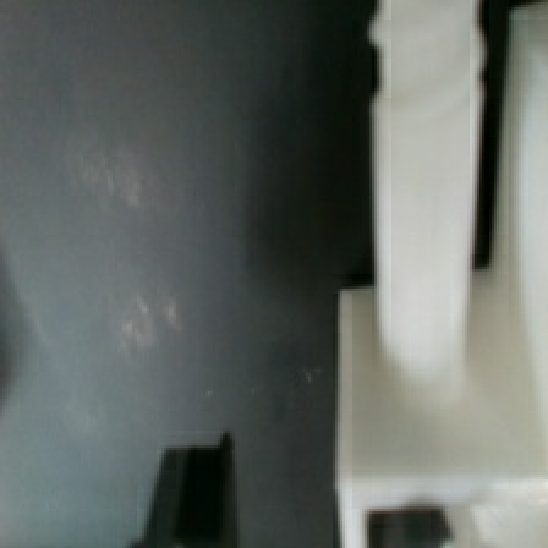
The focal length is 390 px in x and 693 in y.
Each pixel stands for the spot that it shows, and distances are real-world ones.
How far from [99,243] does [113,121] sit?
2.0 cm

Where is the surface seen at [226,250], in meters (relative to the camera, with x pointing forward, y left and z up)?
(0.091, 0.012, 0.003)

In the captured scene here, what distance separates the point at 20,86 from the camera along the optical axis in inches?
3.30

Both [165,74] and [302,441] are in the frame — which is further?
[302,441]

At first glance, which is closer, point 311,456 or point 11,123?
point 11,123

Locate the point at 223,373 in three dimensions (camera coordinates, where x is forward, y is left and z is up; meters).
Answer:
(0.104, 0.015, -0.016)

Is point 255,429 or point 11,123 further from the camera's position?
point 255,429

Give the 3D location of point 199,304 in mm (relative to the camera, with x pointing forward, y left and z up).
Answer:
(97, 20, -5)

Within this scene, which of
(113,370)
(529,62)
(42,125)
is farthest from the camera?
(113,370)

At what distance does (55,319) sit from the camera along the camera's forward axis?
4.15 inches

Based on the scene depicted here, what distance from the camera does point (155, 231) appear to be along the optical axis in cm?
9.2

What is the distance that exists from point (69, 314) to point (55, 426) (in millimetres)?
30

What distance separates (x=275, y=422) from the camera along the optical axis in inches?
4.24

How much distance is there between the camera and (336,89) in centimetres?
7.6

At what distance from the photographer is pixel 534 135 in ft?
0.216

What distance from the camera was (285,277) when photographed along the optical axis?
0.092 meters

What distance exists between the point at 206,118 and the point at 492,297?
2.33 inches

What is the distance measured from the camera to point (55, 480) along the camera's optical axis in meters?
0.130

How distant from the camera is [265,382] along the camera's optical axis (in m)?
0.103

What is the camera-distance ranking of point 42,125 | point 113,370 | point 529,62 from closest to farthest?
point 529,62 < point 42,125 < point 113,370

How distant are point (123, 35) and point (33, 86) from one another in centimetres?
2.3

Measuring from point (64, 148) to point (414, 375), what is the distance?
0.079 meters

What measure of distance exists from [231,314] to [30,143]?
51 millimetres
